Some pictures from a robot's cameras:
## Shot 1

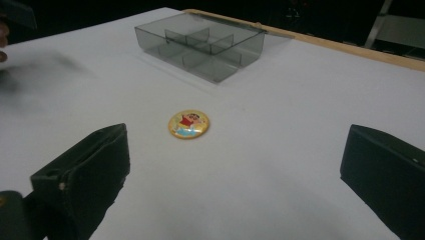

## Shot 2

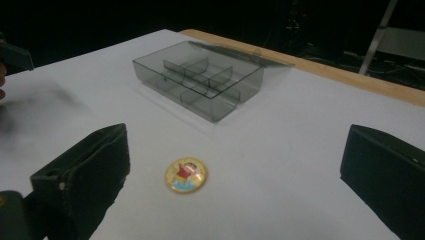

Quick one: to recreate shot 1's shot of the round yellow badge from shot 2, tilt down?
yes
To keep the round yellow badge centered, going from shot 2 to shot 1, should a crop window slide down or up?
up
